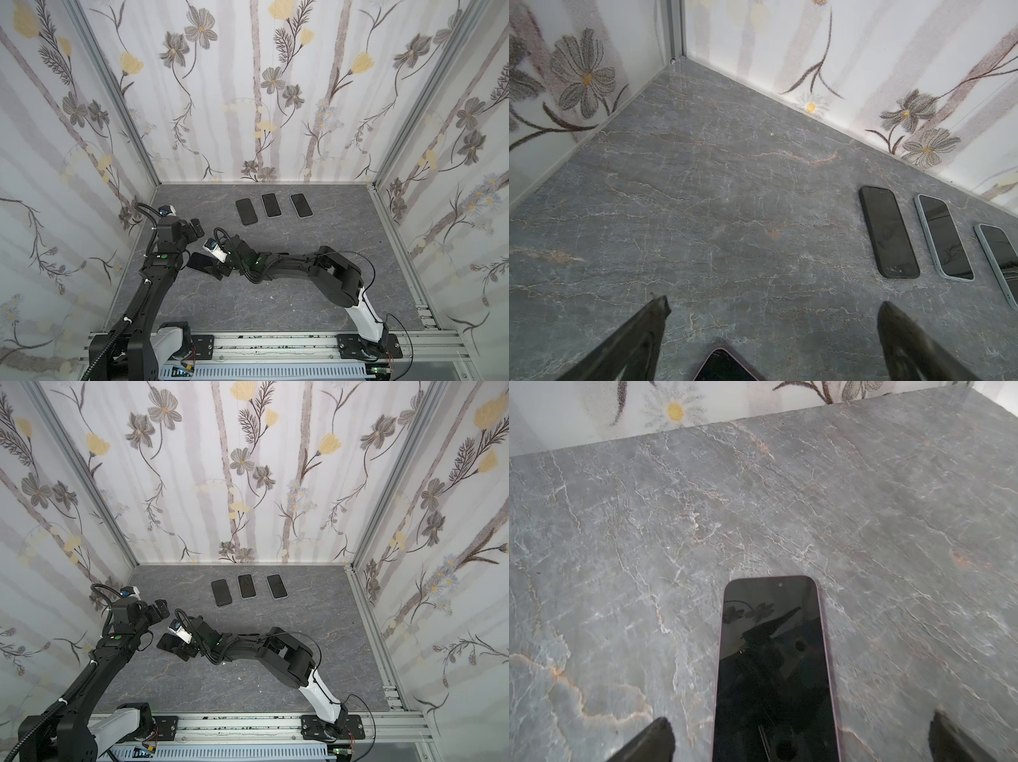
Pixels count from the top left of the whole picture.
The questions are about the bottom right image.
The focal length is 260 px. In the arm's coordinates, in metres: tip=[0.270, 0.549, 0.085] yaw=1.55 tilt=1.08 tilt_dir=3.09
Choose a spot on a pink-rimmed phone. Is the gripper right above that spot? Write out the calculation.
Pink-rimmed phone: at (775, 702)
Going straight down, the gripper lands at: (791, 750)
Offset right in the image ≈ -0.009 m
Offset up in the image ≈ 0.024 m
Image right, in the arm's axes = (cos(yaw), sin(yaw)) = (cos(1.55), sin(1.55)) = (0.021, 1.000)
Image up, in the arm's axes = (-sin(yaw), cos(yaw)) = (-1.000, 0.021)
Move = offset right * image right + offset up * image up = -0.009 * (0.021, 1.000) + 0.024 * (-1.000, 0.021) = (-0.024, -0.008) m
New position = tip + move = (0.270, 0.549) + (-0.024, -0.008) = (0.246, 0.541) m
Length of the move = sqrt((-0.024)^2 + (-0.008)^2) = 0.025 m
Lined up (within 0.02 m)? 0.025 >= 0.02, so no
